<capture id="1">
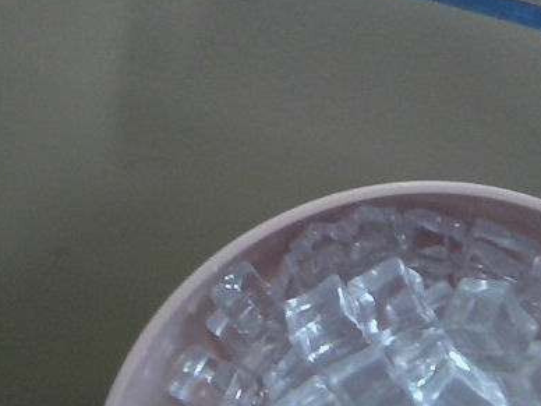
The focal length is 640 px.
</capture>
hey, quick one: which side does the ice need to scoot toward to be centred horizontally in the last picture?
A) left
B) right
A)
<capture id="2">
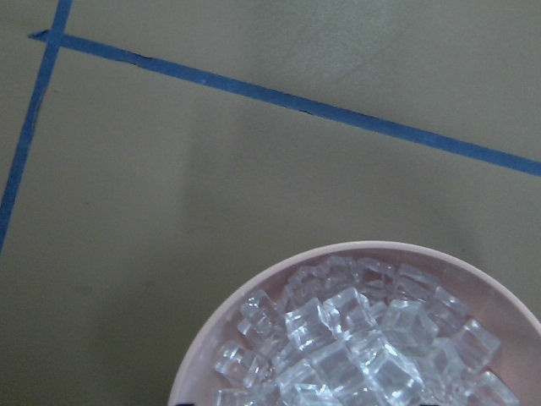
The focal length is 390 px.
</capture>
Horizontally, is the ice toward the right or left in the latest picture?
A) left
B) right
B)
